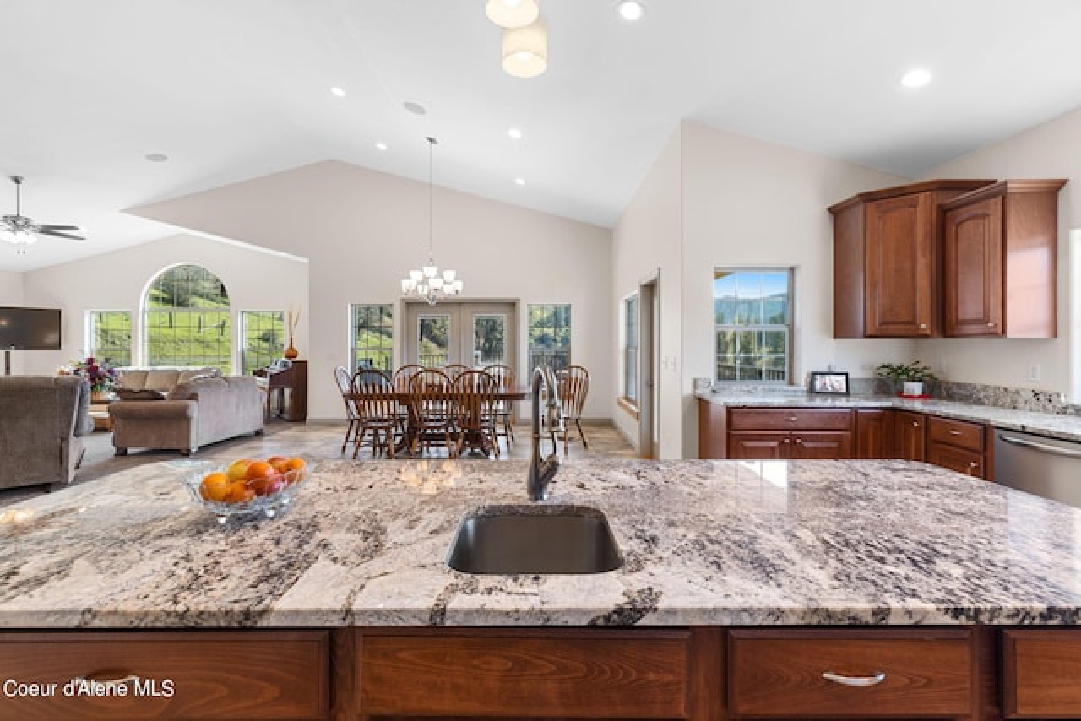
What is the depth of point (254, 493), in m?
1.100
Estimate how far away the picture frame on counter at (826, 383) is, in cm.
387.7
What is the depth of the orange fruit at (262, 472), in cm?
111.6
